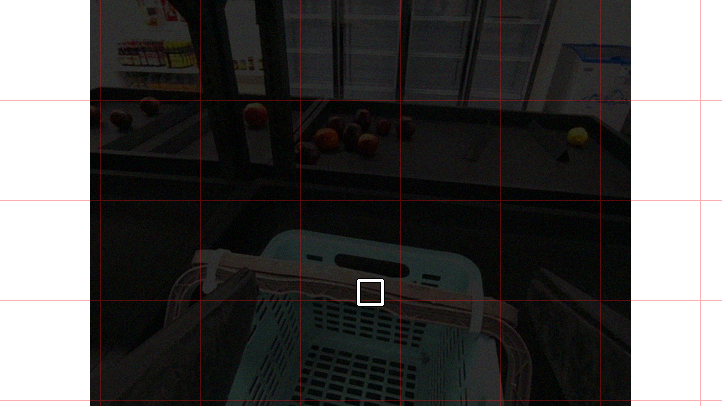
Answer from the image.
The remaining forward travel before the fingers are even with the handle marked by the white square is 4.3 in.
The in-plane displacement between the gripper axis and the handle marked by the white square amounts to 0.1 in left and 4.4 in down.
